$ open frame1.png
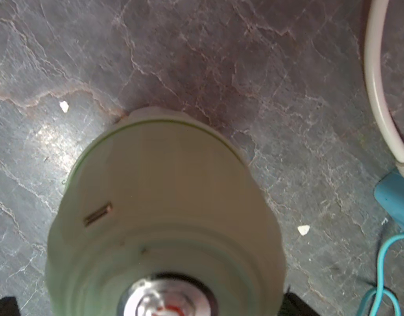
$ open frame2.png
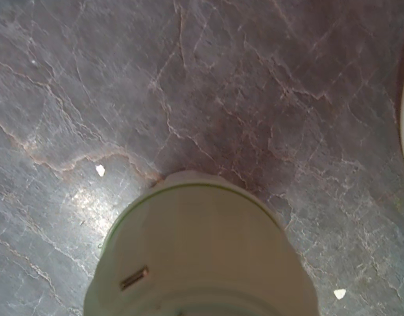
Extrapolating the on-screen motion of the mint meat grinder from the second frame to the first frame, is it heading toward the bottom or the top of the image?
The top.
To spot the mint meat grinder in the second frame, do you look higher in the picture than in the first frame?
No.
